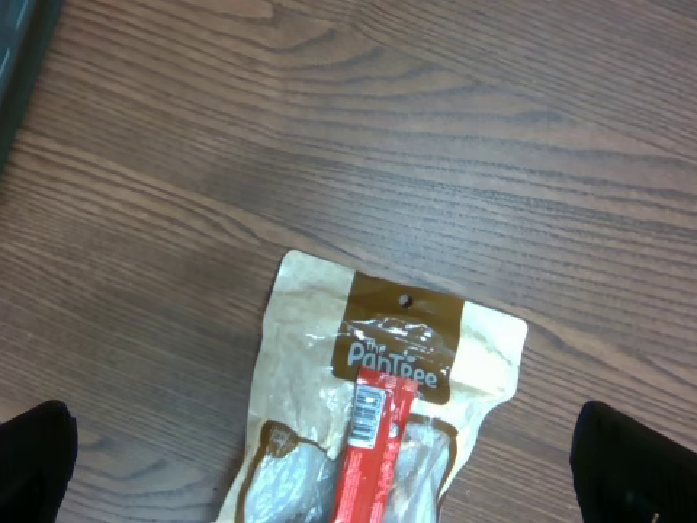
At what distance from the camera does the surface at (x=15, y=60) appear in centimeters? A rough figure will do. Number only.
23
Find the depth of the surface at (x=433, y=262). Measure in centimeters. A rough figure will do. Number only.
29
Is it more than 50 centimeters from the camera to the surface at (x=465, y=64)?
No.
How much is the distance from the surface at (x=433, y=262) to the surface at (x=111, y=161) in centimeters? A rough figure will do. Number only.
21
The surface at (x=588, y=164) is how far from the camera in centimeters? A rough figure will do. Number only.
30
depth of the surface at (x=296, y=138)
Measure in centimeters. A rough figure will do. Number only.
28
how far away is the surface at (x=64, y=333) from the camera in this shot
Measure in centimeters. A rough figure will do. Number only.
28
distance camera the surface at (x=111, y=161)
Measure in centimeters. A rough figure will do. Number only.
28
